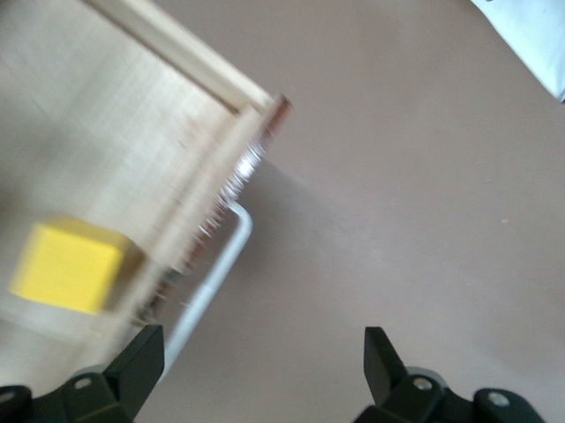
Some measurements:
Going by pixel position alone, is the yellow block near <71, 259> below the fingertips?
No.

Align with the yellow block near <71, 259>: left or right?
Left.

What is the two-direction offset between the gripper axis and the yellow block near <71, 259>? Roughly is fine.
5 in to the left / 1 in up.

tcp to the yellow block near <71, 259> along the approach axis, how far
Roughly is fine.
~2 in.

